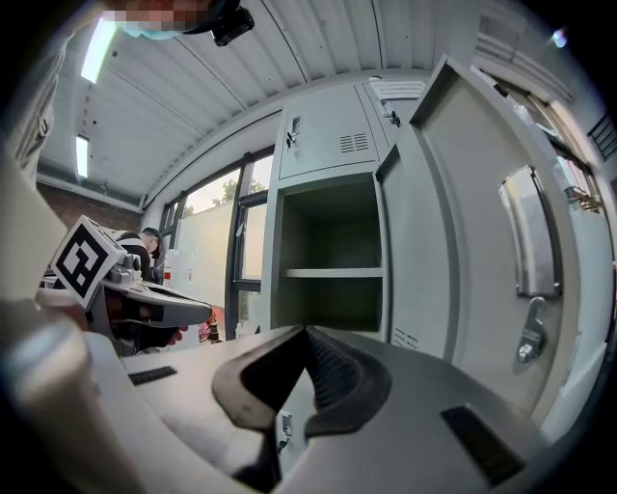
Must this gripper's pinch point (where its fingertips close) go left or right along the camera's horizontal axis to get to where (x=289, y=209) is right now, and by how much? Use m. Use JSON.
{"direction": "left", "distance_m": 0.052}

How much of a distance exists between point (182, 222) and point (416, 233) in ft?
9.59

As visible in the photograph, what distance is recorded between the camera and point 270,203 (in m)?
0.37

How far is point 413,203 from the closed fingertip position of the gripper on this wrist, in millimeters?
205

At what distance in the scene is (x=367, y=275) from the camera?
30.5 cm

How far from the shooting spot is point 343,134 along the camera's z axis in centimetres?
32.6

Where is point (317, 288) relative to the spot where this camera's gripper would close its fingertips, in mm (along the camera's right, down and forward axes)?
(50, 130, 585)

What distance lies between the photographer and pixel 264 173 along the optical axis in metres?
1.44

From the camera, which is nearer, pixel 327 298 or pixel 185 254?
pixel 327 298

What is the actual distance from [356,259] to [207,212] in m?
1.95

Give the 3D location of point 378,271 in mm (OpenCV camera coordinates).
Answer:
(152, 47, 299)

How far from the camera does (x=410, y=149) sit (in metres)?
0.16

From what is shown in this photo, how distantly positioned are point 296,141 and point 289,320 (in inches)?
20.81

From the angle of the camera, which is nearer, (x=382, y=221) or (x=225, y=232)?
(x=382, y=221)

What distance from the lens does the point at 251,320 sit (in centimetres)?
127.3

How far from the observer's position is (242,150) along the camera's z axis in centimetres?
146.3

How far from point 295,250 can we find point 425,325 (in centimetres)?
39.3

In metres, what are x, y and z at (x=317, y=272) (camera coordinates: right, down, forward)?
(0.021, 0.053, 0.343)

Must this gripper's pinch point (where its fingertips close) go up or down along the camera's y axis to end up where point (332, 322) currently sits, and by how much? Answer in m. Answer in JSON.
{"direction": "down", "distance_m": 0.243}

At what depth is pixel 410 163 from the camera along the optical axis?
0.16 m

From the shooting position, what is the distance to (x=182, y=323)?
5.03 inches

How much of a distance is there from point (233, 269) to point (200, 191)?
1.68m

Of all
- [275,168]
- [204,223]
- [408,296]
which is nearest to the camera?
[408,296]

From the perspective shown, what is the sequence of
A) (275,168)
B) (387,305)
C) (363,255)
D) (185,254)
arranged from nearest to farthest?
(387,305) → (275,168) → (363,255) → (185,254)

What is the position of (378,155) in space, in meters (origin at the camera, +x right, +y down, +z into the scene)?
(0.161, -0.219, 0.285)

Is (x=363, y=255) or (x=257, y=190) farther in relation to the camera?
(x=257, y=190)

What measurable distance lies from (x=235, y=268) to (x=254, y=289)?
0.30 metres
